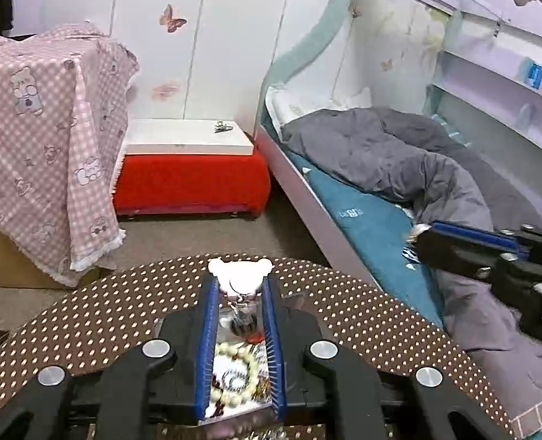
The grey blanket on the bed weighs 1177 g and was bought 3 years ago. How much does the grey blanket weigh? 1177 g
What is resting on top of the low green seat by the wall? The seat is red, with a flat white object on it.
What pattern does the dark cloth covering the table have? It is covered in small, light-coloured dots.
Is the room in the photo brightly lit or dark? Brightly lit
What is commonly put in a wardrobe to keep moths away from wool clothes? Cedar wood or mothballs
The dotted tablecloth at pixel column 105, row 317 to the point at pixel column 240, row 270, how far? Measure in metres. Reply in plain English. A string stretched from the dotted tablecloth at pixel column 105, row 317 to the point at pixel column 240, row 270 would measure 0.259 meters.
